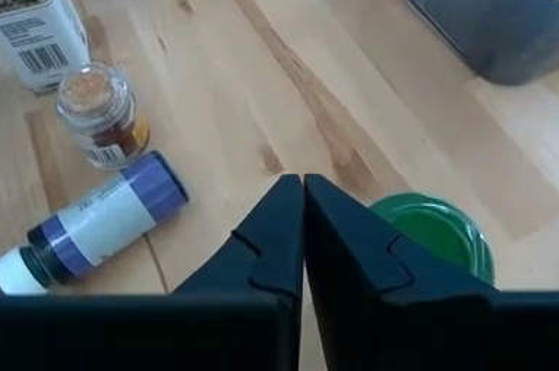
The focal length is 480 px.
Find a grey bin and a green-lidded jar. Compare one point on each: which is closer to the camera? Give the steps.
Grey bin: at (536, 34), depth ≈ 26.2 cm
Green-lidded jar: at (432, 222), depth ≈ 15.2 cm
Compare the depths: 15.2 < 26.2
Closer to the camera: green-lidded jar
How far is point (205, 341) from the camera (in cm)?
3.6
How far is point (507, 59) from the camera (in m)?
0.287
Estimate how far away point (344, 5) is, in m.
0.350
